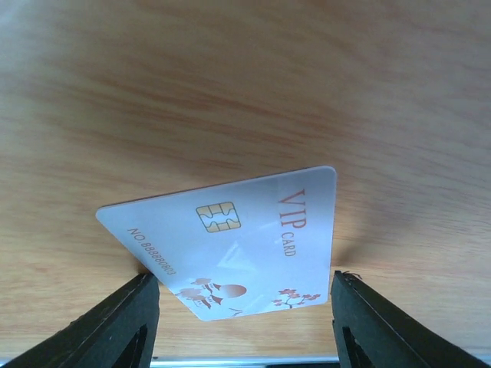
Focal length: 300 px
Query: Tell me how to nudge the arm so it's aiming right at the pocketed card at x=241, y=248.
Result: 0.0 inches left and 0.7 inches up
